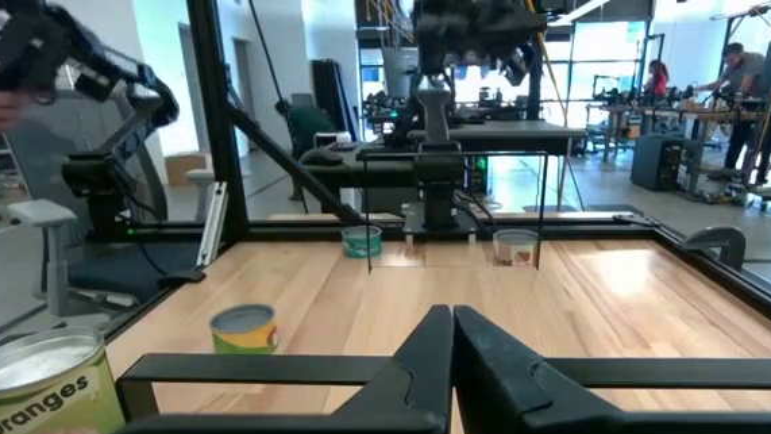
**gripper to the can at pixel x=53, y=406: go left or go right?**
left

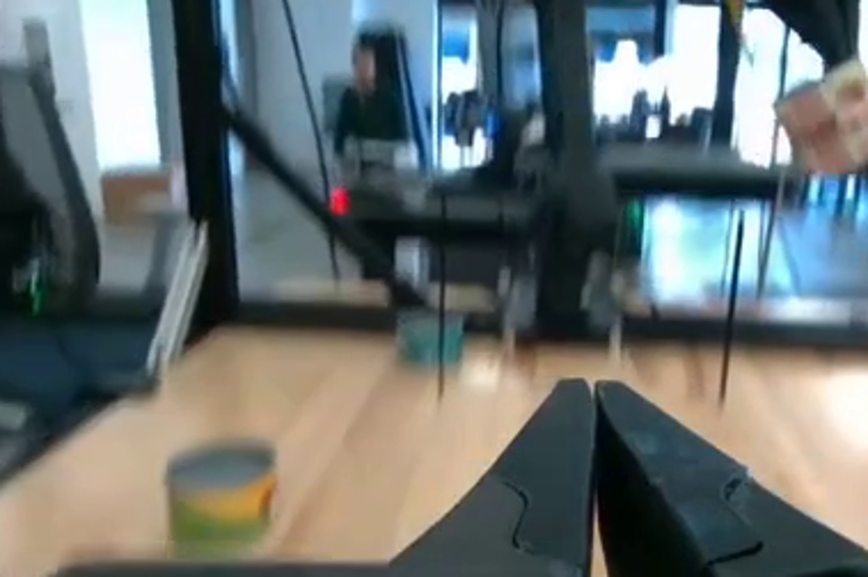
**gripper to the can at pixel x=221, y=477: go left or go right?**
left

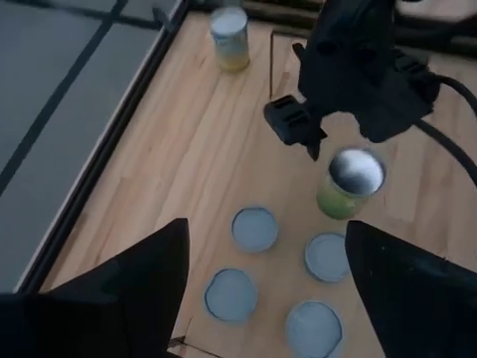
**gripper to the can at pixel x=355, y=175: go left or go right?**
right

